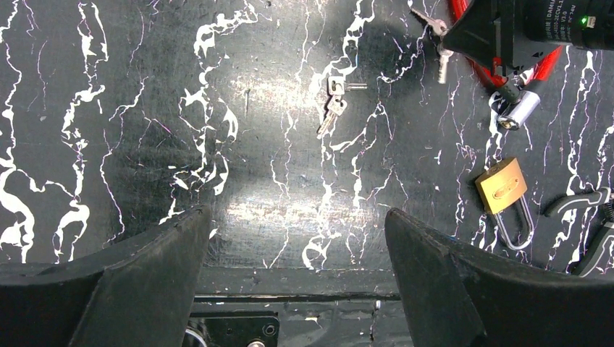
- If this photo were flipped horizontally, which side would the padlock be on, left or right? Answer in JSON.
- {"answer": "left"}
- Does `assert z(the cylinder @ (563, 22)) >= z(the padlock)` pass, with z the distance along the camera's optical axis? Answer in JSON.
- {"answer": "no"}
- If you index the photo as a matrix with rows counted from the top, does the cylinder @ (563, 22) sit in an earlier row than the padlock? Answer in JSON.
- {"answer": "yes"}
- If a scanner read this picture from top to bottom, which of the padlock or the cylinder @ (563, 22) would get scanned first? Answer in JSON.
- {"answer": "the cylinder"}
- Judging by the camera image, is 'the gripper is not to the right of the padlock' true or false? Answer in JSON.
- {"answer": "true"}
- Measuring the gap starting at the cylinder @ (563, 22) and ending at the gripper, which direction would the ruler point, from the camera's view, left or right? Answer in JSON.
- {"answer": "left"}
